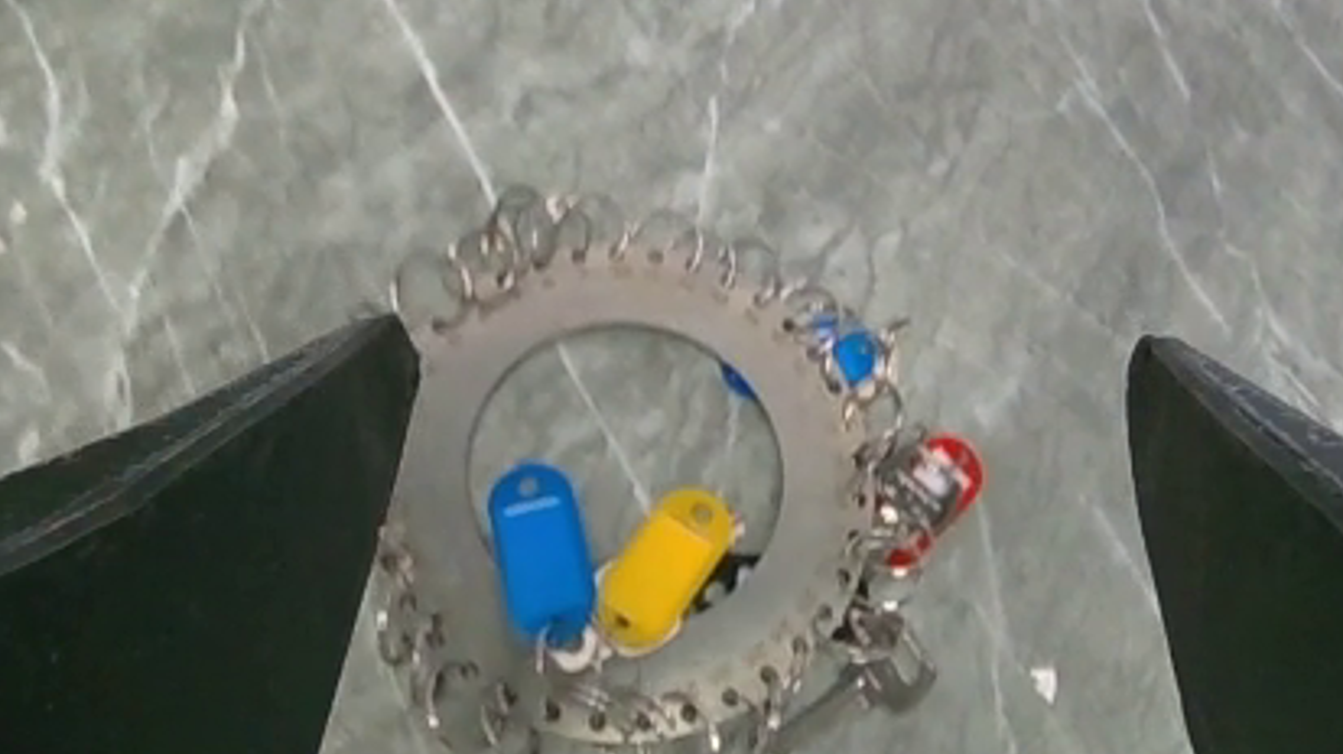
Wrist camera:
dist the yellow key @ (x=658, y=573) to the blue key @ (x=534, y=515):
0.036 meters
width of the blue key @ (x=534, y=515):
0.022 meters
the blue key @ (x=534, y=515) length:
0.049 meters
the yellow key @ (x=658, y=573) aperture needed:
0.022 meters
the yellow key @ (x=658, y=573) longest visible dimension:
0.047 meters
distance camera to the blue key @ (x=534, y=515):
0.331 meters
